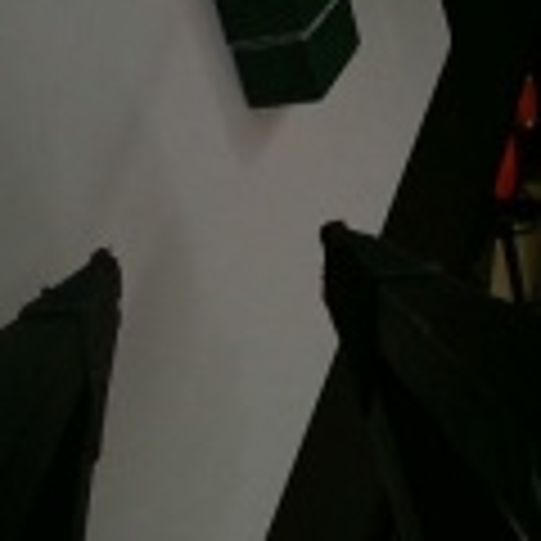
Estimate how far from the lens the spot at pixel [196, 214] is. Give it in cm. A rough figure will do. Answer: 26cm
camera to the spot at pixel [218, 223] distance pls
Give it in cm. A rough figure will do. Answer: 27cm
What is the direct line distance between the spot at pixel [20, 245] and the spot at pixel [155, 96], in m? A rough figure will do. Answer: 0.06m
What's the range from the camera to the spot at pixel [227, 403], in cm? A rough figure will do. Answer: 28cm
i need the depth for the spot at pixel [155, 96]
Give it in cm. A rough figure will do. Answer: 24cm
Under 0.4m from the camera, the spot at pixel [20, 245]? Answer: yes
